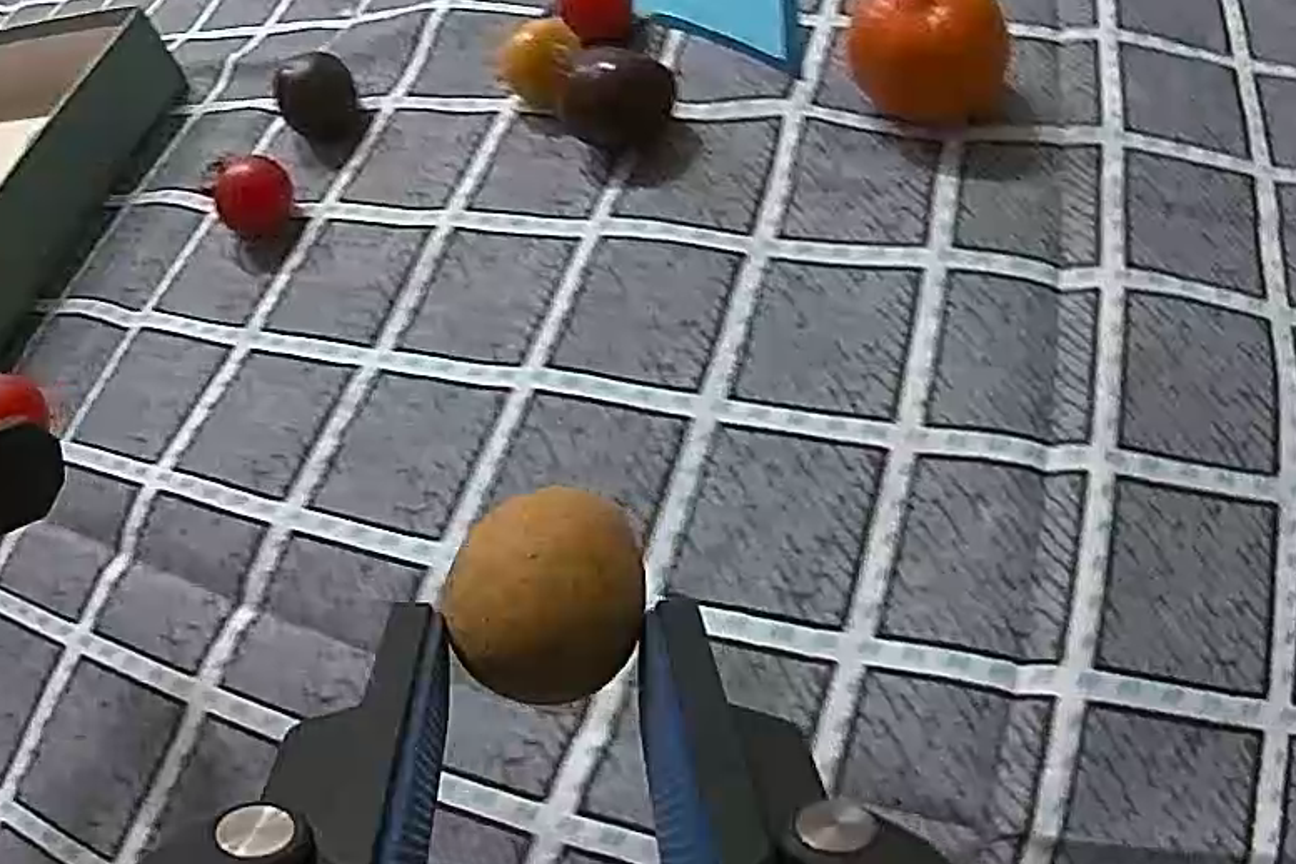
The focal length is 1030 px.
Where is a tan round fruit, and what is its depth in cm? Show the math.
Location: (544, 596)
Endpoints: (501, 696), (595, 493)
Size in pixels = √((595 - 501)² + (696 - 493)²) = 224 px
Real size ≈ 2.6 cm
Depth = focal length · real size / size in pixels = 1030 · 2.6 / 224 = 12.0 cm
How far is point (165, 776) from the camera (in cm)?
18.5
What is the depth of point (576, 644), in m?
0.113
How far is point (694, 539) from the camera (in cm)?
18.5
